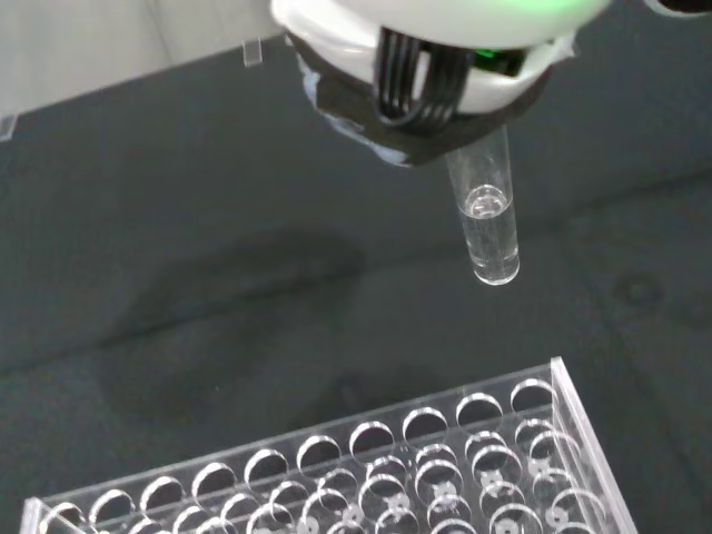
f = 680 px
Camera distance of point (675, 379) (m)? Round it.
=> 0.36 m
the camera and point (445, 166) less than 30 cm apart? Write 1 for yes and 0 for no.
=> 0
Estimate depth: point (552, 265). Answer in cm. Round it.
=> 42 cm
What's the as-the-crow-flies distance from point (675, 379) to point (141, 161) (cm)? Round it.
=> 45 cm
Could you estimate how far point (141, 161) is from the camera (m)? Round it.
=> 0.59 m
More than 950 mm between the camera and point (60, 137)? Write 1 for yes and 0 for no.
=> 0
